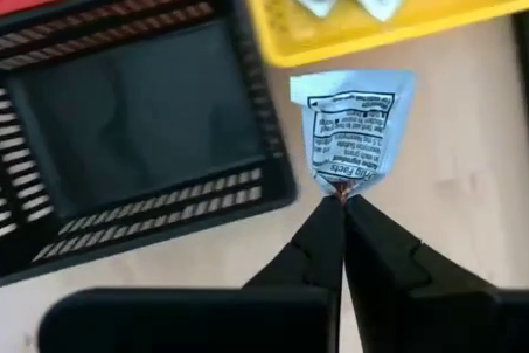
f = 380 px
Query: Say the black tray @ x=139, y=226 is blown rightward. Does it drift toward the middle or the edge of the image?
Result: the middle
Query: Hit the black tray @ x=139, y=226 sideways toward the farthest side edge of the frame. Which way is that, left or right?
Result: right
